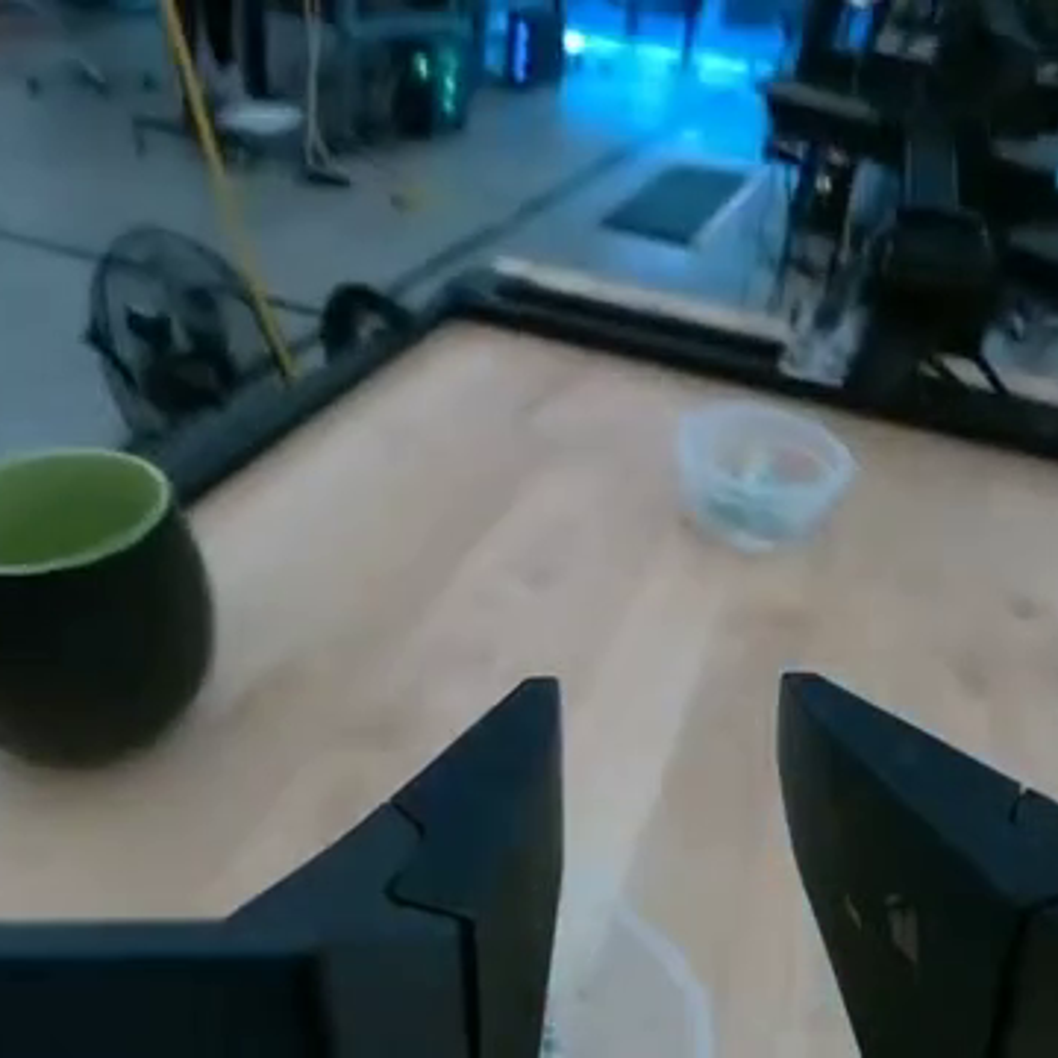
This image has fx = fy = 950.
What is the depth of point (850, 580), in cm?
55.9
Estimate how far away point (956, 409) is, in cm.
74.2
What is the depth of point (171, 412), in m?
1.923
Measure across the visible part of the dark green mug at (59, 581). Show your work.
Physical size ≈ 12.6 cm
Opposite edges: (38, 452), (90, 765)
Apparent size = √((90 − 38)² + (765 − 452)²) = 317 px
